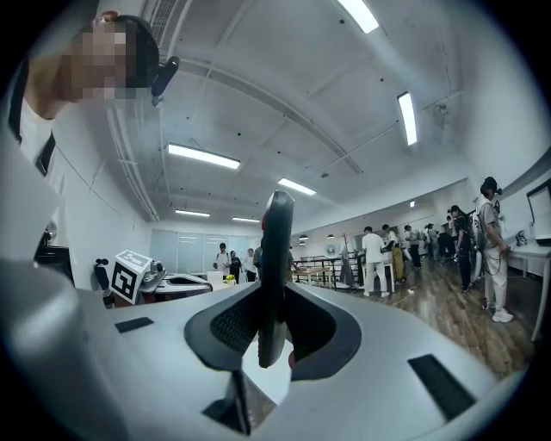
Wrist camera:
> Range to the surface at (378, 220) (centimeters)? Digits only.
532.3
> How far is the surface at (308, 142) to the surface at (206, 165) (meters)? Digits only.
2.824
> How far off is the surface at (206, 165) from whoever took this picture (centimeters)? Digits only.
332.1
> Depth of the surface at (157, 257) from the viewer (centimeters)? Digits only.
423.9
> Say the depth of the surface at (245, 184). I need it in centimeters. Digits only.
448.8
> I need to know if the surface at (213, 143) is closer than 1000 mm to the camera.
no
